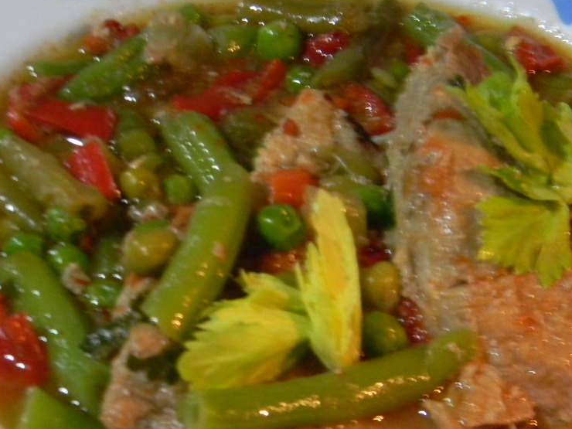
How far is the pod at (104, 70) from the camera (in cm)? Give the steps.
Edge pixels: (60, 97), (145, 41)
Physical size: about 2.1 cm
Apparent size = sqrt((145 - 60)^2 + (97 - 41)^2) = 102 px
Focal length: about 1890 px
Depth = focal length * physical size / apparent size = 1890 * 2.1 / 102 = 38.9 cm
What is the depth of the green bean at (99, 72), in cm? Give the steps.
Edge pixels: (60, 96), (145, 41)
Physical size: about 2.1 cm
Apparent size = sqrt((145 - 60)^2 + (96 - 41)^2) = 101 px
Depth = focal length * physical size / apparent size = 1890 * 2.1 / 101 = 39.3 cm
